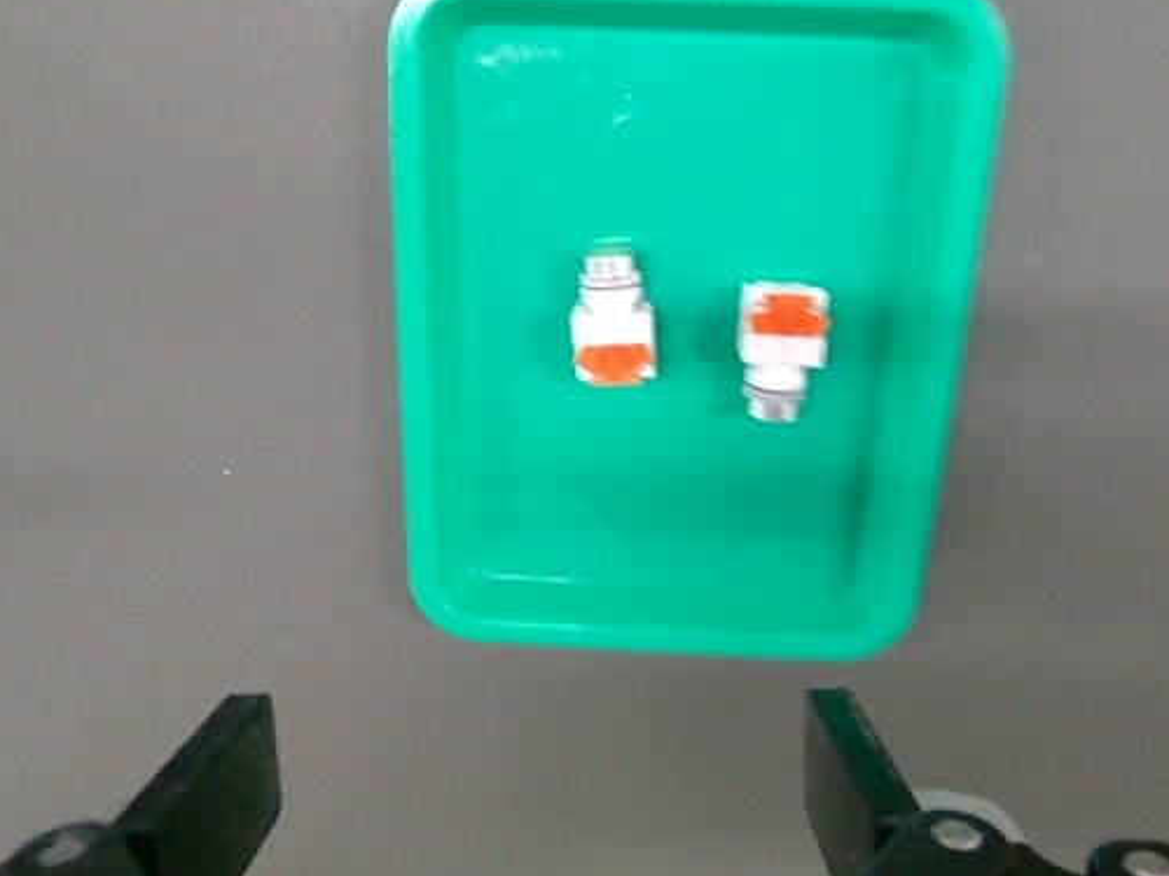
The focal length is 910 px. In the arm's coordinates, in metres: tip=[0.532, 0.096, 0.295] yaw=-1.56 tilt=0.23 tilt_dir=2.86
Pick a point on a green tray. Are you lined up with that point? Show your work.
Green tray: pixel (758, 124)
Spot straight below the gripper: (618, 361)
Offset right in the image ≈ 0.064 m
Offset up in the image ≈ 0.107 m
Image right, in the arm's axes = (cos(yaw), sin(yaw)) = (cos(-1.56), sin(-1.56)) = (0.011, -1.000)
Image up, in the arm's axes = (-sin(yaw), cos(yaw)) = (1.000, 0.011)
Move = offset right × image right + offset up × image up = 0.064 × (0.011, -1.000) + 0.107 × (1.000, 0.011) = (0.108, -0.063) m
Target = tip + move = (0.532, 0.096) + (0.108, -0.063) = (0.640, 0.033) m
Length of the move = √(0.108² + (-0.063)²) = 0.125 m
Lined up (within 0.02 m)? 0.125 ≥ 0.02, so no
